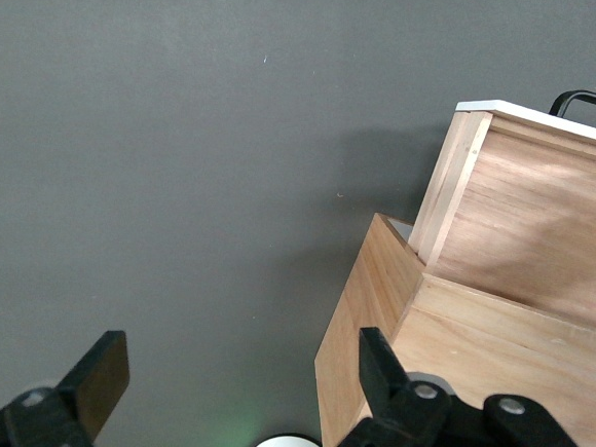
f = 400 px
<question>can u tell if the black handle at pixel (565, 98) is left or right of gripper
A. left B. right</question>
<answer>B</answer>
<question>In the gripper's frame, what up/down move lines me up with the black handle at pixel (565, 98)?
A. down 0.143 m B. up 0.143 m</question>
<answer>B</answer>
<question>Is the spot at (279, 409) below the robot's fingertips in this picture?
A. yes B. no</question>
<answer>A</answer>
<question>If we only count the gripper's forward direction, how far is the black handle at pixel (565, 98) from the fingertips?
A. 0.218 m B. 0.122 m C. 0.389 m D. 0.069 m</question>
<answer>A</answer>
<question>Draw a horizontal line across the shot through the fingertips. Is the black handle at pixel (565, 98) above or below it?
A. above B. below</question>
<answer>A</answer>
